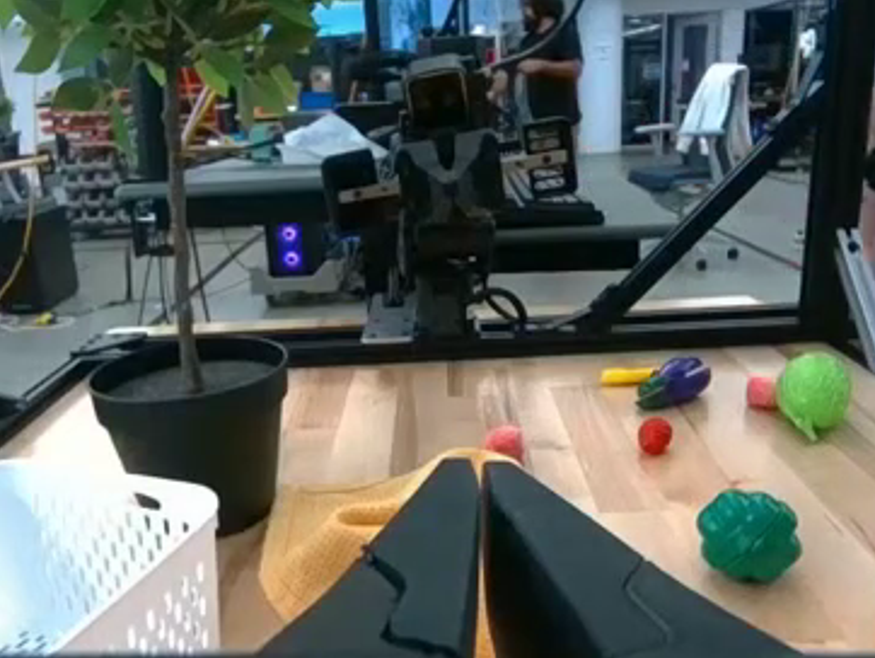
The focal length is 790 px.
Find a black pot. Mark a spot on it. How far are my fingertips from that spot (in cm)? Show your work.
Where the fingertips would meet: at (478, 492), depth ≈ 11.0 cm
Black pot: at (201, 436), depth ≈ 46.9 cm
Ahead = object depth − fingertip depth = 46.9 − 11.0 = 35.9 cm
Right of the fingertips ≈ -13.2 cm
Down from the fingertips ≈ 3.0 cm
Straight-line distance = √(ahead² + right² + down²) = √(35.9² + (-13.2)² + 3.0²) = 38.4 cm
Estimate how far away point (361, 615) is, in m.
0.063
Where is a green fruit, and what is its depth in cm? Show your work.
Location: (815, 376)
Edge pixels: (788, 364), (843, 419)
Apparent size = √((843 − 788)² + (419 − 364)²) = 78 px
Real size ≈ 5.5 cm
Distance = focal length × real size / apparent size = 790 × 5.5 / 78 = 55.7 cm
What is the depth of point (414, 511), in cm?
8.6
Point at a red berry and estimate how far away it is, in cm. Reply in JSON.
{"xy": [653, 429], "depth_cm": 57.2}
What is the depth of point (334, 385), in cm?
72.6
